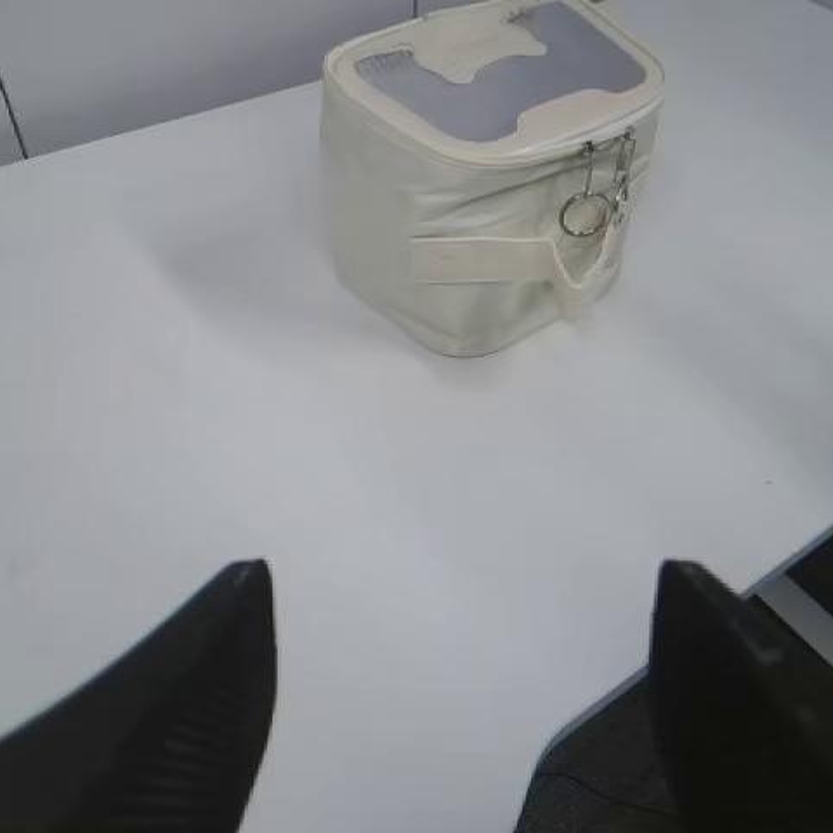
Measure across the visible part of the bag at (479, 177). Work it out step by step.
Real size ~ 18.4 cm
Edge pixels: (325, 177), (641, 177)
Size in the image = 641 - 325 = 316 px
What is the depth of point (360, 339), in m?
0.52
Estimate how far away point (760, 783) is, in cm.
8.3
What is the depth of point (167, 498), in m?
0.44
